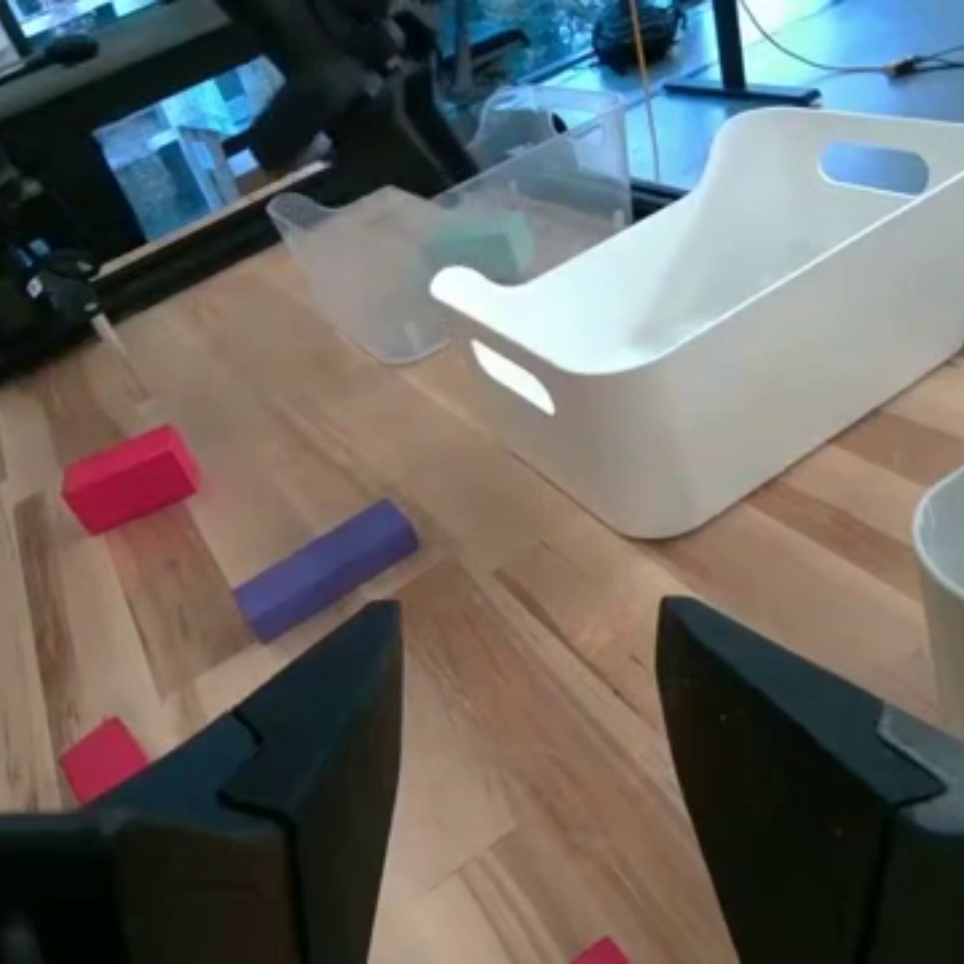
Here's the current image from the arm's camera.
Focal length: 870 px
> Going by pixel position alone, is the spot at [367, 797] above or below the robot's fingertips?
below
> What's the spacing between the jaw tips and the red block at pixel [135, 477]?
37.5cm
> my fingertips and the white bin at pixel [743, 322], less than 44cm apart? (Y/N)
Y
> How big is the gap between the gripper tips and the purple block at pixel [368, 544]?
25.0cm
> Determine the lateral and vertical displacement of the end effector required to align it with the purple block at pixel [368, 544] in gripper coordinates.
4.8cm to the left; 9.2cm down
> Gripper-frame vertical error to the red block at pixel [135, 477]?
9.6cm down
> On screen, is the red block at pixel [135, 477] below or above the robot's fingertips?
above
